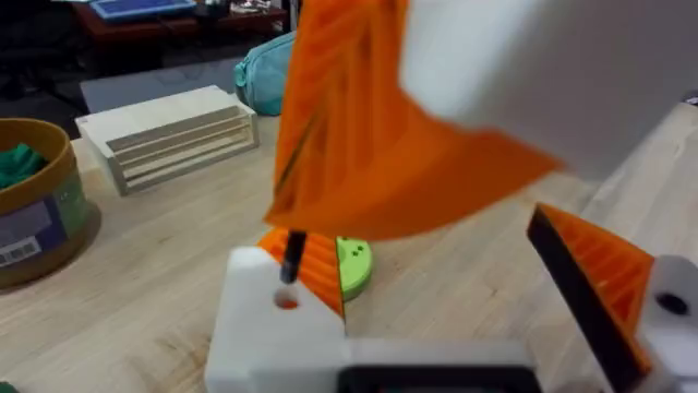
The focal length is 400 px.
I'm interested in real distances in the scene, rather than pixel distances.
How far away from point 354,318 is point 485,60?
31.6 centimetres

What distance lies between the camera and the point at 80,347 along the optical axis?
303mm

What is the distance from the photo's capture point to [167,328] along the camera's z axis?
0.321 metres

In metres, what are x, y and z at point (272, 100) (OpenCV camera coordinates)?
(-0.114, -0.153, 0.613)

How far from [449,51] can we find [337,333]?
73mm

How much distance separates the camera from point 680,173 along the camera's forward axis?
56.2 centimetres

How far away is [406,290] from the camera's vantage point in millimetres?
367

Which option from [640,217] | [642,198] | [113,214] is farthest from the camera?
[642,198]

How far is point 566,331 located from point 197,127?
46.1cm

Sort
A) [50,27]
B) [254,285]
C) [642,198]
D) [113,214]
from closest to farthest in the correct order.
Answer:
[254,285] < [113,214] < [642,198] < [50,27]

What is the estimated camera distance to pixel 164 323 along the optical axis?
0.324m

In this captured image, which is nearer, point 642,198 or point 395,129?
point 395,129

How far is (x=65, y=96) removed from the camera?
2.191 m

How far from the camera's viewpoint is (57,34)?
1.971 metres

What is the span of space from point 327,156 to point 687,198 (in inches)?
24.35

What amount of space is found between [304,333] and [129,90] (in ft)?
4.604

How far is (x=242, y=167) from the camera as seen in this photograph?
50.9cm

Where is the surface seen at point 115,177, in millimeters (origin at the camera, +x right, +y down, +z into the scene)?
(-253, -25, 435)

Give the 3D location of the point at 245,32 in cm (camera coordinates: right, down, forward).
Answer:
(-37.9, -63.8, 150.6)

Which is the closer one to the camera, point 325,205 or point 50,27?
point 325,205

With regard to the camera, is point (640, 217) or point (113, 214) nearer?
point (113, 214)

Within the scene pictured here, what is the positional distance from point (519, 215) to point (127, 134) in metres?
0.464

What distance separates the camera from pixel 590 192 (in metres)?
0.511
